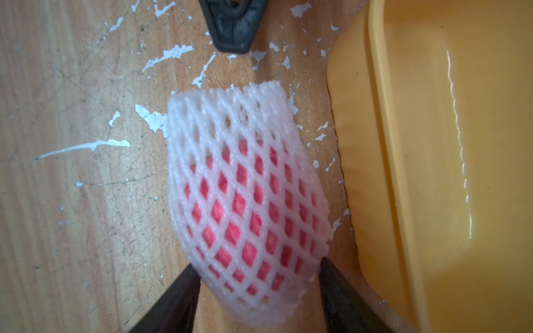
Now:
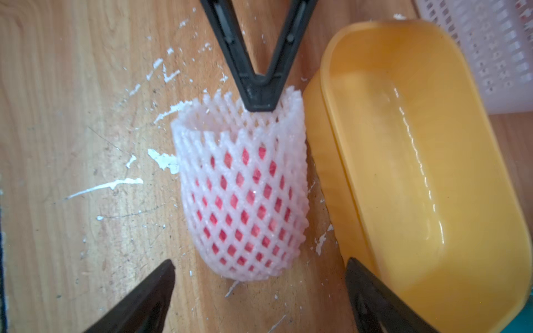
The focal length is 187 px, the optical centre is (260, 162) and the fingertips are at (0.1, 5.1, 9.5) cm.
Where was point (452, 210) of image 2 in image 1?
[489, 204]
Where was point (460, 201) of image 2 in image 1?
[504, 194]
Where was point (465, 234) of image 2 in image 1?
[499, 231]
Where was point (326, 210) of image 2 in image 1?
[344, 192]
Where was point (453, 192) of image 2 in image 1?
[496, 184]
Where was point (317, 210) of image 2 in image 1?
[334, 191]
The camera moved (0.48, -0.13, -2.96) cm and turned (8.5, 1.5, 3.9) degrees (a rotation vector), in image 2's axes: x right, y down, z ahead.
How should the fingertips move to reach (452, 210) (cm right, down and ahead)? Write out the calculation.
Match in image 1: (489, 204)
Lens distortion: small
With the camera's turn undone = (489, 204) rotated by (-8.5, -1.5, -3.9) degrees = (489, 216)
Shift in x = 489 - 452 = 37 px
Pixels from centre = 489 - 260 = 229 px
Depth = (focal length · move right - pixels from centre · move ahead) / shift = (187 · 0.48 - 229 · (-2.96)) / 37 = (89.76 - (-677.84)) / 37 = 767.6 / 37 = 20.7 cm
Right of the camera ≈ 21.4 cm
Down from the camera ≈ 5.1 cm
Offset = (right, down, depth) - fingertips = (21.4, 5.1, 20.7) - (0.1, 5.1, 9.5) = (21.3, 0.0, 11.2) cm
Would closing now pinch that exact spot? no
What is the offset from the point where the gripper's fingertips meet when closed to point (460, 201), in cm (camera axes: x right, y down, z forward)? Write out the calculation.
Match in image 1: (504, 194)
Lens distortion: small
With the camera's turn undone = (504, 194) rotated by (-8.5, -1.5, -3.9) degrees = (501, 205)
Shift in x = 501 - 460 = 41 px
Pixels from centre = 501 - 260 = 241 px
Depth = (focal length · move right - pixels from centre · move ahead) / shift = (187 · 0.48 - 241 · (-2.96)) / 41 = (89.76 - (-713.36)) / 41 = 803.12 / 41 = 19.6 cm
Right of the camera ≈ 21.1 cm
Down from the camera ≈ 3.8 cm
Offset = (right, down, depth) - fingertips = (21.1, 3.8, 19.6) - (0.1, 5.1, 9.5) = (21.0, -1.3, 10.1) cm
Would closing now pinch that exact spot? no
